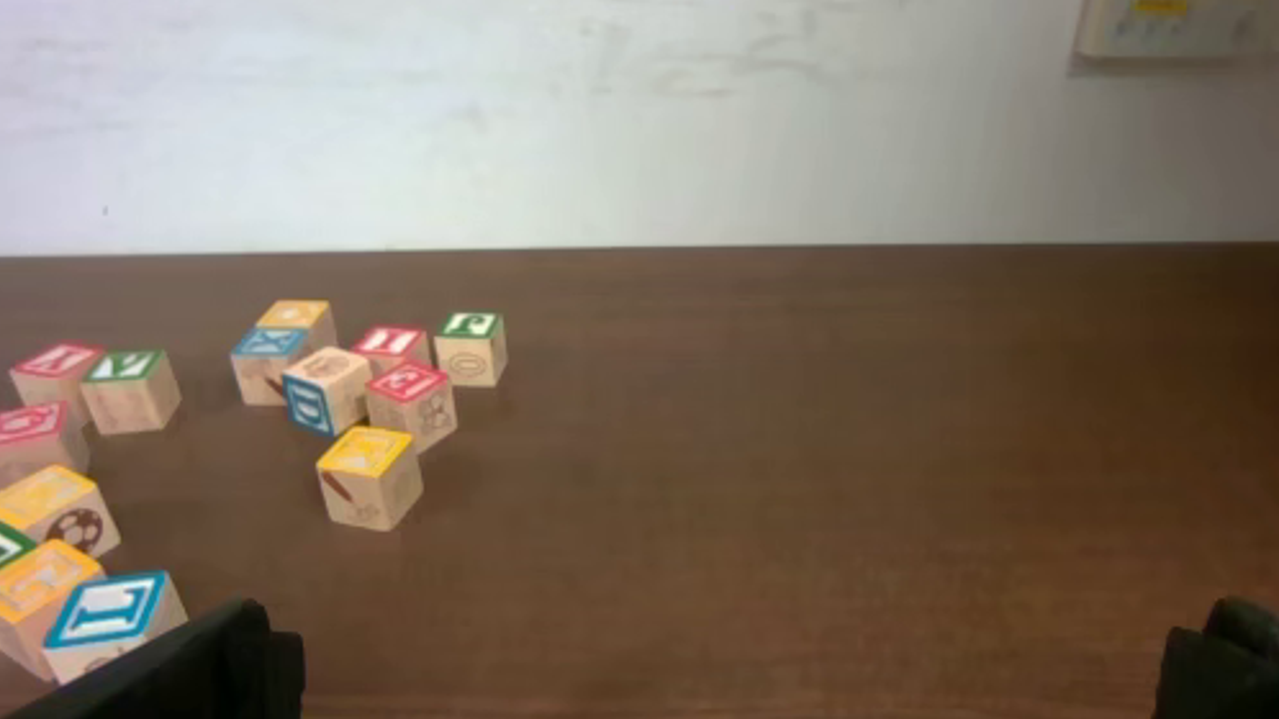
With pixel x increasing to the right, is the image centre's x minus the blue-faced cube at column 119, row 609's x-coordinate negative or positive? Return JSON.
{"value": "positive"}
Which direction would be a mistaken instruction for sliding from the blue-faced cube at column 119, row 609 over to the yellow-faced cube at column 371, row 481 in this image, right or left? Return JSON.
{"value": "left"}
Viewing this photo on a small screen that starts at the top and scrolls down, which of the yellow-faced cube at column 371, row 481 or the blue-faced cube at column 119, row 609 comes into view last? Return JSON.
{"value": "the blue-faced cube"}
